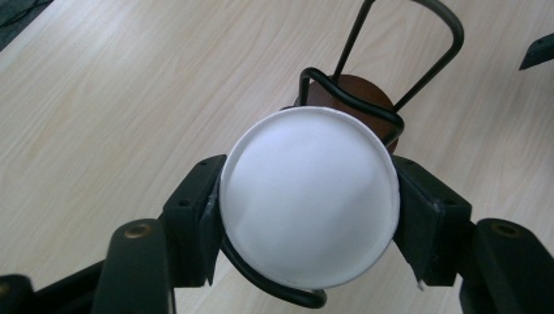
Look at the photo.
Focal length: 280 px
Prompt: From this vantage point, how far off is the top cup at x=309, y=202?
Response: I'd estimate 0.083 metres.

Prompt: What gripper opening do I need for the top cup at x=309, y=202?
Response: 0.052 metres, roughly.

